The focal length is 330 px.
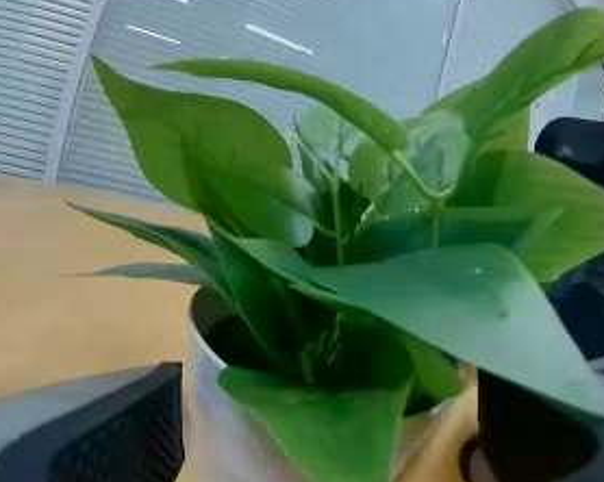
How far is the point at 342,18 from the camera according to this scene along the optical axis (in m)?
0.874

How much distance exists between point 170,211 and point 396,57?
877 millimetres

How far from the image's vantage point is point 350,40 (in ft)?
2.977

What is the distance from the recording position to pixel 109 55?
2.256ft

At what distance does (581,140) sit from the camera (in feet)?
1.927

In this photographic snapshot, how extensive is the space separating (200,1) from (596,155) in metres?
1.051

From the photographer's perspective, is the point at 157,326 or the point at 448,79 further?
the point at 448,79

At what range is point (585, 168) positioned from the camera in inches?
22.53

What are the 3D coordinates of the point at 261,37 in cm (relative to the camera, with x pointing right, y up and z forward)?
(-12.3, 56.3, 81.4)

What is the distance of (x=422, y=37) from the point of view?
996 mm

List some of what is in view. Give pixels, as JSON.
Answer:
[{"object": "white flower pot", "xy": [255, 474]}]

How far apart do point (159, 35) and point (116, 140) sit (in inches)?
11.34

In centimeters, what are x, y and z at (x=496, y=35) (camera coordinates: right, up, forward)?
(84.4, 89.8, 112.3)

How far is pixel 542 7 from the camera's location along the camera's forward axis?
1202 mm

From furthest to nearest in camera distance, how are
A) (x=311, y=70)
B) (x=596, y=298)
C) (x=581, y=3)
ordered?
(x=581, y=3) > (x=311, y=70) > (x=596, y=298)

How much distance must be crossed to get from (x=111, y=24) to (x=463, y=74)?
1.222m

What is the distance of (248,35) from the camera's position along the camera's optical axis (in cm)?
79.9

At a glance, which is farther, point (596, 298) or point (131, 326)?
point (596, 298)
